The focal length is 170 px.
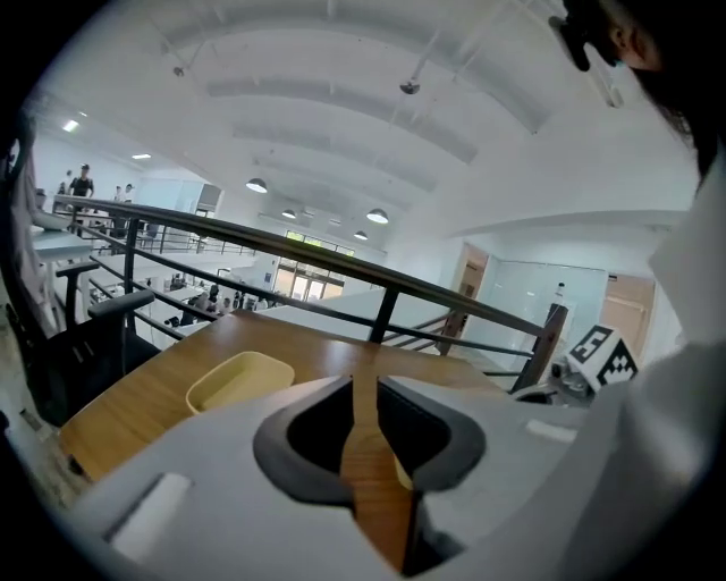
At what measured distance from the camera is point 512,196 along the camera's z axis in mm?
1647

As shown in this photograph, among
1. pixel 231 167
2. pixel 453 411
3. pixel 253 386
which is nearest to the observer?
pixel 453 411

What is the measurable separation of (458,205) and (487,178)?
0.715m

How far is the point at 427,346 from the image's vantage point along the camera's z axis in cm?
246.7

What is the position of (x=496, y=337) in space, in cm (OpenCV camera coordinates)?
(270.7, 90.8, 298.4)

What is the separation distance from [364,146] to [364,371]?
13.163 ft

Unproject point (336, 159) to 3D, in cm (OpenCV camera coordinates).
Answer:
(-66.9, -313.3, 337.0)

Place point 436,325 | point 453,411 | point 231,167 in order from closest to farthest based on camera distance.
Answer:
point 453,411 < point 436,325 < point 231,167

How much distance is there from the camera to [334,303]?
2048mm

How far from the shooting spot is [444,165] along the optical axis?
8.944ft

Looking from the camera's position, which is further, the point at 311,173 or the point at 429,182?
the point at 311,173

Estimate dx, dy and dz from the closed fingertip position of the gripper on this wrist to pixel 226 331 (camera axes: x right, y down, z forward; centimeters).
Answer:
(-37.8, 4.9, 27.0)

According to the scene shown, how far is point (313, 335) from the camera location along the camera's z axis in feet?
1.838

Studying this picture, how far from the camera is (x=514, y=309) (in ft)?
9.400

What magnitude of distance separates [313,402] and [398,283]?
2.059 ft

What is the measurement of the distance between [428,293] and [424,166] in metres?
3.557

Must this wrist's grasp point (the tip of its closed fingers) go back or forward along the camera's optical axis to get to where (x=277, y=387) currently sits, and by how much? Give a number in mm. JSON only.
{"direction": "forward", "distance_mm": 147}

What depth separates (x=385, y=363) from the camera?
52.0 cm

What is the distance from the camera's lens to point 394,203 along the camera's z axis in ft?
14.728

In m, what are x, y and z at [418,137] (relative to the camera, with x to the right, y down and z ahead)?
(0.929, -2.743, 2.327)

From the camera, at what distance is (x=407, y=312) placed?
2.317 meters

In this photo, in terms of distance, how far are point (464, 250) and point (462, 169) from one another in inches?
64.08

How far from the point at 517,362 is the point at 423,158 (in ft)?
14.211

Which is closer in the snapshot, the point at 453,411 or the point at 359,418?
the point at 453,411

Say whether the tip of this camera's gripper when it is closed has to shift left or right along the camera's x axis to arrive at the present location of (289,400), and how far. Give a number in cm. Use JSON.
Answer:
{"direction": "left", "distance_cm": 4.3}

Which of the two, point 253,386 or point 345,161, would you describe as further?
point 345,161

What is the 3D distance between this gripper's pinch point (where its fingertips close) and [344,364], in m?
0.369
